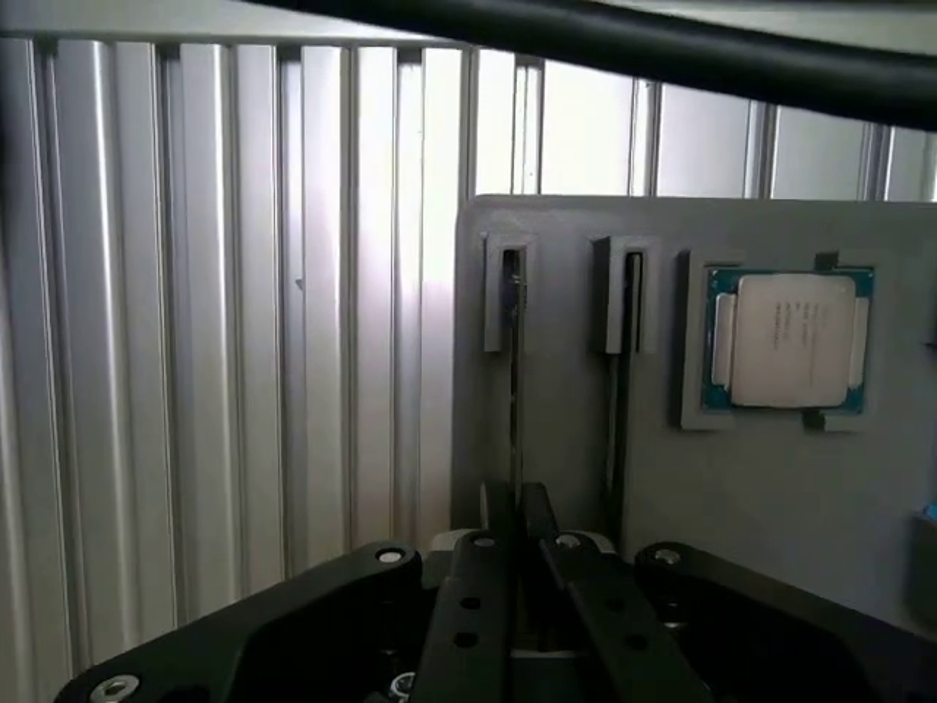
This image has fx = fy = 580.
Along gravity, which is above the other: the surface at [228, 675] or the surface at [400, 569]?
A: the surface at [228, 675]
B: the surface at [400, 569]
A: the surface at [228, 675]
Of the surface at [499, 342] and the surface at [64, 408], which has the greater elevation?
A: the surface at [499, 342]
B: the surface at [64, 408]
A: the surface at [499, 342]
